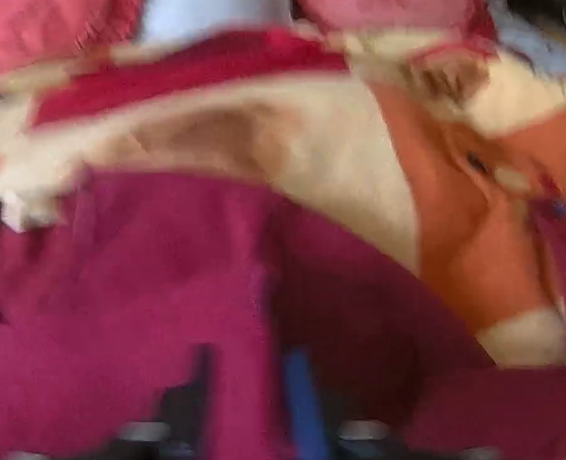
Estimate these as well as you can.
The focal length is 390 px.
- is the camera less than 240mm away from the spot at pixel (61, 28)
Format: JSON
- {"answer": false}
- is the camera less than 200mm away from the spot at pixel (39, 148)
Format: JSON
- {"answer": false}
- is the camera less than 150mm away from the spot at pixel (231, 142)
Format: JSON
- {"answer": false}
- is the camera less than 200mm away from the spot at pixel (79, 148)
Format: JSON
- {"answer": false}
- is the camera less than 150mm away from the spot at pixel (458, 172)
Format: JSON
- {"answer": false}
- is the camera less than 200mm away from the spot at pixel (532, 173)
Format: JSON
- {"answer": false}
